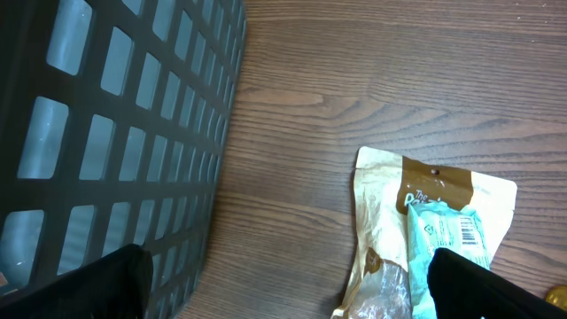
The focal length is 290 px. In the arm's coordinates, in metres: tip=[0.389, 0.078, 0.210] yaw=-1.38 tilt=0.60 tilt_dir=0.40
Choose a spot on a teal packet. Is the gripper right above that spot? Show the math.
Teal packet: pixel (444, 227)
Going straight down, the gripper lands at: (311, 217)
Error right in the image ≈ 0.117 m
Error up in the image ≈ -0.003 m
Image right, in the arm's axes = (cos(yaw), sin(yaw)) = (cos(-1.38), sin(-1.38)) = (0.190, -0.982)
Image up, in the arm's axes = (-sin(yaw), cos(yaw)) = (0.982, 0.190)
Move = error right * image right + error up * image up = 0.117 * (0.190, -0.982) + (-0.003) * (0.982, 0.190) = (0.019, -0.115) m
New position = tip + move = (0.389, 0.078) + (0.019, -0.115) = (0.408, -0.037) m
Length of the move = sqrt(0.019^2 + (-0.115)^2) = 0.117 m
Lined up (within 0.02 m)? 0.117 >= 0.02, so no
